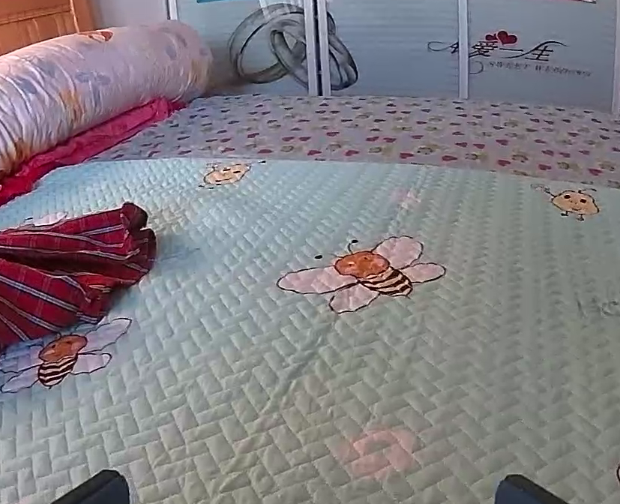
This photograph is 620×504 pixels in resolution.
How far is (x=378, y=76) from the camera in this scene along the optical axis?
235.9cm

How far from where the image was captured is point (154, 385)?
434 mm

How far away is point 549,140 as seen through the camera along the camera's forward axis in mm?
1075

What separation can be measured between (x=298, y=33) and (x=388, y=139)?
1488 mm

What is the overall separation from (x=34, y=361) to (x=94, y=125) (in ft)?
3.10

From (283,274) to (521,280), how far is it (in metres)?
0.25

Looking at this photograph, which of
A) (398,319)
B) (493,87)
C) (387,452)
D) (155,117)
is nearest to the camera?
(387,452)

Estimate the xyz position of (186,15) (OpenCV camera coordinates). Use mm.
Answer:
(-578, -1143, 2449)

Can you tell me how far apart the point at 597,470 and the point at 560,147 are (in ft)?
2.82

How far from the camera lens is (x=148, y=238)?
0.66 meters

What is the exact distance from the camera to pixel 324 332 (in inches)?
19.03

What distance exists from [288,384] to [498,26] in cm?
212.5

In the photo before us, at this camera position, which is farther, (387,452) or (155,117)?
(155,117)

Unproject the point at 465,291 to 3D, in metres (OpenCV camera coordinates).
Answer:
(0.151, 0.036, 0.532)

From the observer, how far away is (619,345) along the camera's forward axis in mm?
432

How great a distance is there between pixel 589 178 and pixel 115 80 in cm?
109.0

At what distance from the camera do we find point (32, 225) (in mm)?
819

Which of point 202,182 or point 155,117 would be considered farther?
point 155,117

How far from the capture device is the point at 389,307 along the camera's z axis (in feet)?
1.69

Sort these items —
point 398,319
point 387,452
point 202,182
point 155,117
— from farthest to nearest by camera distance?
point 155,117 → point 202,182 → point 398,319 → point 387,452

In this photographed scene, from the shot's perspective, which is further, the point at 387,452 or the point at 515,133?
the point at 515,133

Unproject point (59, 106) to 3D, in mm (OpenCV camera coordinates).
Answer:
(-548, -343, 1128)

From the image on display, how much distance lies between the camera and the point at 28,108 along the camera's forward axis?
3.424 feet
